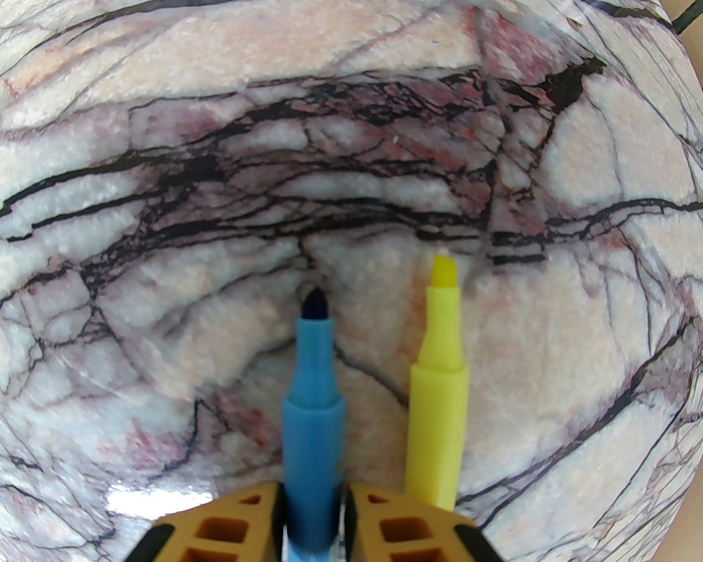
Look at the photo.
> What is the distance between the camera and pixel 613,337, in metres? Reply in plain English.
The distance from the camera to pixel 613,337 is 0.105 m.
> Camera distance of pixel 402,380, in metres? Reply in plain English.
The distance between the lens and pixel 402,380 is 0.093 m.
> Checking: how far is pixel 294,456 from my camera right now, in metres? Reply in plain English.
The distance from the camera to pixel 294,456 is 0.078 m.
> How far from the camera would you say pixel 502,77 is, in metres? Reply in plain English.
The z-distance from the camera to pixel 502,77 is 0.093 m.
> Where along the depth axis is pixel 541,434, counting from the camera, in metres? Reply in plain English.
Pixel 541,434 appears at a camera distance of 0.102 m.
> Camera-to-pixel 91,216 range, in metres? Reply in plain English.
The distance from the camera to pixel 91,216 is 0.079 m.
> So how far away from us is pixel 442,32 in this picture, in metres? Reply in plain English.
The depth of pixel 442,32 is 0.089 m.
